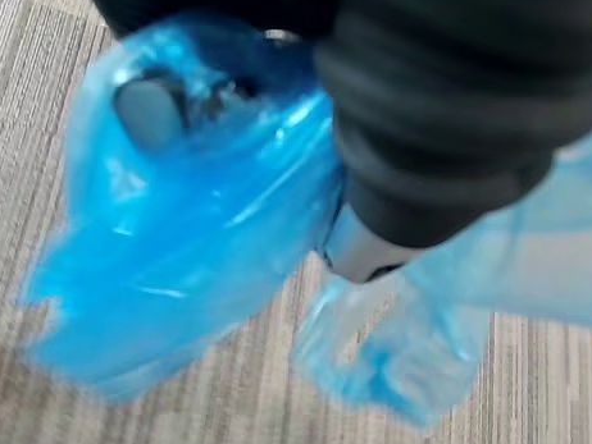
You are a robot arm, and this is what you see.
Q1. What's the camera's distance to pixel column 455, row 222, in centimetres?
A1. Roughly 7.7 centimetres.

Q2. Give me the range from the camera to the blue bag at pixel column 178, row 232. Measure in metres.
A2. Roughly 0.086 metres.

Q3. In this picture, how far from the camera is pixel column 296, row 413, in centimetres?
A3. Roughly 59.7 centimetres.

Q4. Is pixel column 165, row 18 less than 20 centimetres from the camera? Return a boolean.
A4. True

